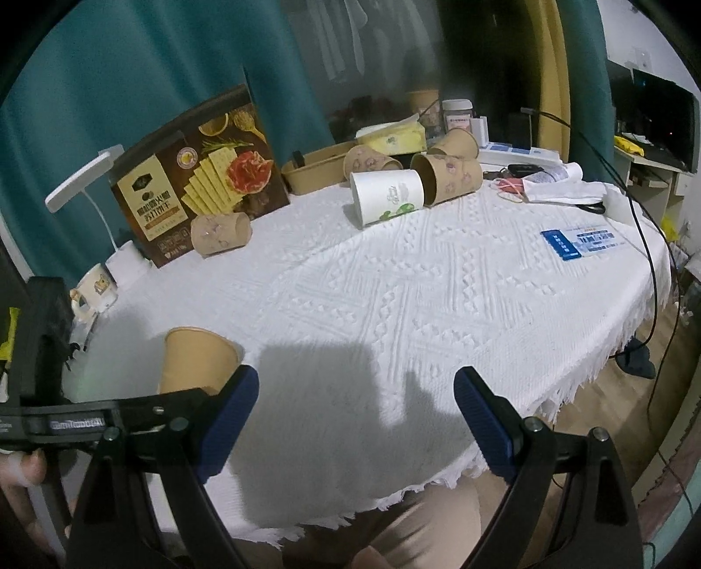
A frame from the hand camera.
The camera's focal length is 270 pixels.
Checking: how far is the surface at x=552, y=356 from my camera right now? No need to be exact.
approximately 0.16 m
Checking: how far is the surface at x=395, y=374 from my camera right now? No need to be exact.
approximately 0.19 m
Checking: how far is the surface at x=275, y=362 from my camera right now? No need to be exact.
approximately 0.22 m
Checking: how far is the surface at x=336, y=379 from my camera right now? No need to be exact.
approximately 0.20 m
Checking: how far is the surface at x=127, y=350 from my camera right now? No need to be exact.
approximately 0.29 m
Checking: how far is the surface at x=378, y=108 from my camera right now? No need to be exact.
approximately 0.83 m
